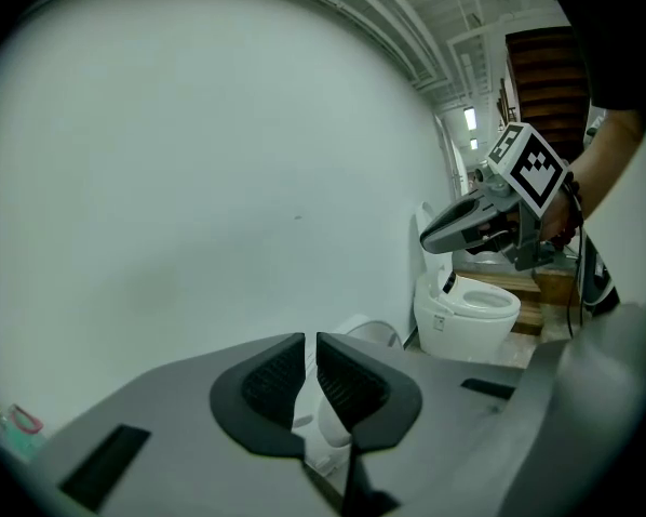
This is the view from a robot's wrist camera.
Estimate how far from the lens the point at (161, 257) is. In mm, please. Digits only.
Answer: 266
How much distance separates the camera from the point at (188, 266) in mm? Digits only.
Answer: 305
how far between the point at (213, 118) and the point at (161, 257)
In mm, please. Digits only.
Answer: 382
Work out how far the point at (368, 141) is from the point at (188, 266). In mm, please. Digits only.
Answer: 902
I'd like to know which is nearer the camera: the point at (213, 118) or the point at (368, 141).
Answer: point at (213, 118)
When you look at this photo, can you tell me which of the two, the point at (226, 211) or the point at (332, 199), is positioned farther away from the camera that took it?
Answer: point at (332, 199)
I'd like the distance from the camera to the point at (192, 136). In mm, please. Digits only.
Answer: 275
